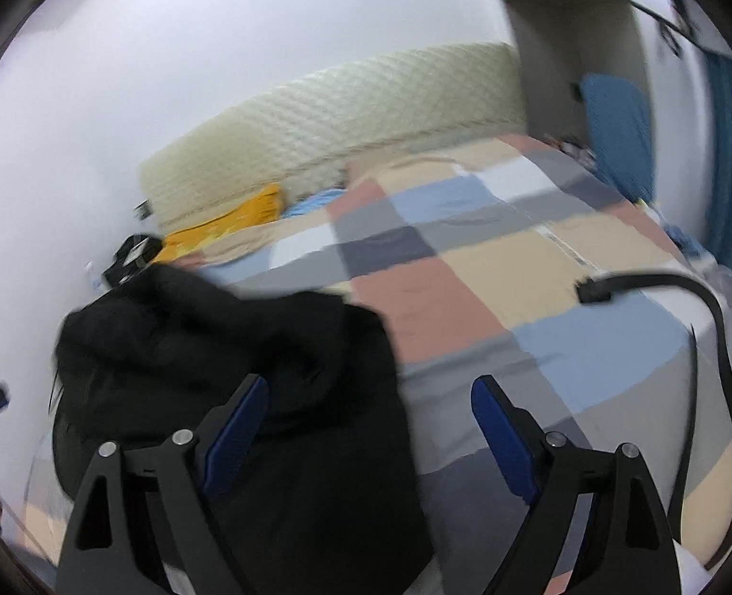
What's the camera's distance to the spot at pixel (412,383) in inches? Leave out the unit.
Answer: 13.4
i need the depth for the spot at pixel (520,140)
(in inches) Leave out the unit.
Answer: 30.1
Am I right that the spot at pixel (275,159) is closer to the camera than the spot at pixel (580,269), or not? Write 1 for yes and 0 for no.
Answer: 0
